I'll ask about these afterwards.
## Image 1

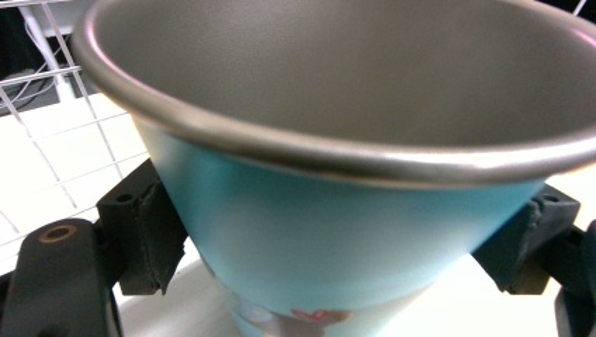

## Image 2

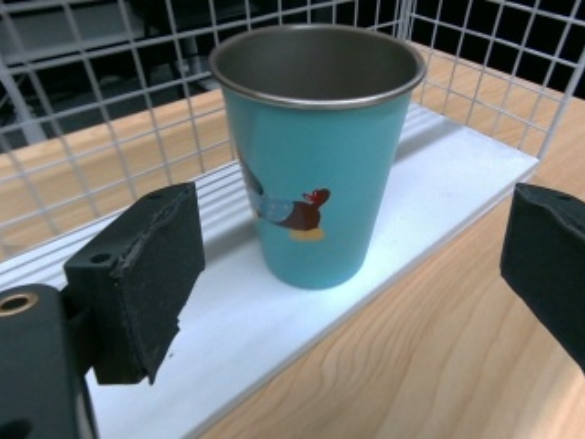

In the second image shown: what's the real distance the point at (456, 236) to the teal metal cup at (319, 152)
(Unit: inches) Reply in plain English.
The direct distance between the point at (456, 236) and the teal metal cup at (319, 152) works out to 6.2 inches.
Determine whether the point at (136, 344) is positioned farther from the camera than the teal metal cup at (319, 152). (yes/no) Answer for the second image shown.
no
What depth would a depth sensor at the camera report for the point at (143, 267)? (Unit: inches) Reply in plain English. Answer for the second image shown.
Along the camera's viewing axis, the point at (143, 267) is 3.1 inches out.
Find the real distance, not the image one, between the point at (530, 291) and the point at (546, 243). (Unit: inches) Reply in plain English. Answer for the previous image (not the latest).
The real-world distance between the point at (530, 291) and the point at (546, 243) is approximately 0.6 inches.
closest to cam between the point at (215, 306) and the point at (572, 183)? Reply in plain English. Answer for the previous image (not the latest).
Between the point at (215, 306) and the point at (572, 183), the lens is nearest to the point at (215, 306).
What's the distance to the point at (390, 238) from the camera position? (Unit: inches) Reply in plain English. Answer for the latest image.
The range from the camera to the point at (390, 238) is 9.4 inches.
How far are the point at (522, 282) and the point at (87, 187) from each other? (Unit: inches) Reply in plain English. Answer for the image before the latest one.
Going straight from the point at (522, 282) to the point at (87, 187) covers 8.3 inches.
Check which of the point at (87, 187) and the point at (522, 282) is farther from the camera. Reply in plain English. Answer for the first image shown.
Comparing how far the point at (87, 187) and the point at (522, 282) are from the camera, the farther is the point at (87, 187).
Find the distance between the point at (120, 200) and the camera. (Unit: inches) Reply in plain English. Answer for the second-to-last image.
The point at (120, 200) sits 2.8 inches from the camera.
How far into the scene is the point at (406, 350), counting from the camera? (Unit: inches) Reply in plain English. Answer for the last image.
Looking through the camera, the point at (406, 350) is about 7.9 inches away.
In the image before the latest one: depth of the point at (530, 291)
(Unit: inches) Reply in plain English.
Looking through the camera, the point at (530, 291) is about 3.0 inches away.
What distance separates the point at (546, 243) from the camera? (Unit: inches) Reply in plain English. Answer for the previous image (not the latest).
The depth of the point at (546, 243) is 2.8 inches.
